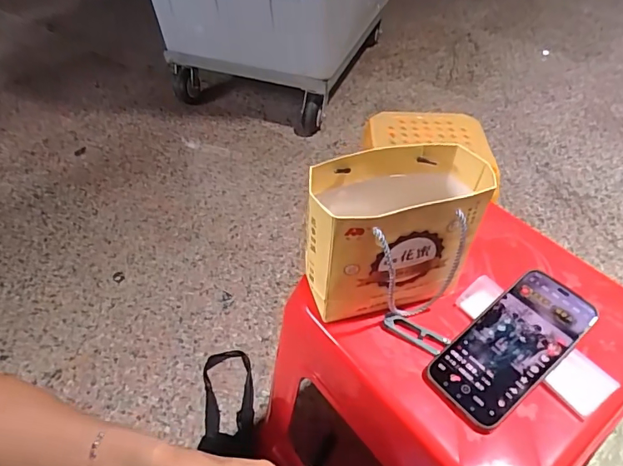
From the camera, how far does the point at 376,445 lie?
0.49 metres

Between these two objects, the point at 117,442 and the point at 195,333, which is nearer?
the point at 117,442

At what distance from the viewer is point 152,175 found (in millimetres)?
1342

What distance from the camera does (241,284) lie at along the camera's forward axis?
1.10m

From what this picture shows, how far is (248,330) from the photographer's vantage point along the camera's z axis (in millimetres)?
1026

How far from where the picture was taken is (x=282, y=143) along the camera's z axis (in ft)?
4.78

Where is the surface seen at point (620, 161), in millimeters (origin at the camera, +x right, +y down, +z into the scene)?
(918, -214, 1407)

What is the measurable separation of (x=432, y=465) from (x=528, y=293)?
18.6cm

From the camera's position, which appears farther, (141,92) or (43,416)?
(141,92)

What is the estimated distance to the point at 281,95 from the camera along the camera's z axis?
1.56 metres

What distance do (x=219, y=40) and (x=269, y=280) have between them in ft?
2.39

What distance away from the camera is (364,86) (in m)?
1.73

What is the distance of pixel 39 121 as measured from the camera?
1446 mm

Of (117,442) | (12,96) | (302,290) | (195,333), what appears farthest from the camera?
(12,96)

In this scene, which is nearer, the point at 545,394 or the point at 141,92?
the point at 545,394

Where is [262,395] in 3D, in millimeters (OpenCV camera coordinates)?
(-96, 319, 928)

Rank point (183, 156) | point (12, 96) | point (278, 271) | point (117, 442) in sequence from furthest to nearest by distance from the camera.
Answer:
point (12, 96) → point (183, 156) → point (278, 271) → point (117, 442)

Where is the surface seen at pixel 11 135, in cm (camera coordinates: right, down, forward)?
(-88.5, -28.8, 139.1)

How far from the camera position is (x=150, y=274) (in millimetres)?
1115

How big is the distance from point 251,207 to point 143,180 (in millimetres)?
324

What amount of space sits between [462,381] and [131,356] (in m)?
0.75

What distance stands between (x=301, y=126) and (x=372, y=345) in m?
1.14

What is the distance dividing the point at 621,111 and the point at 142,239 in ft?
5.04
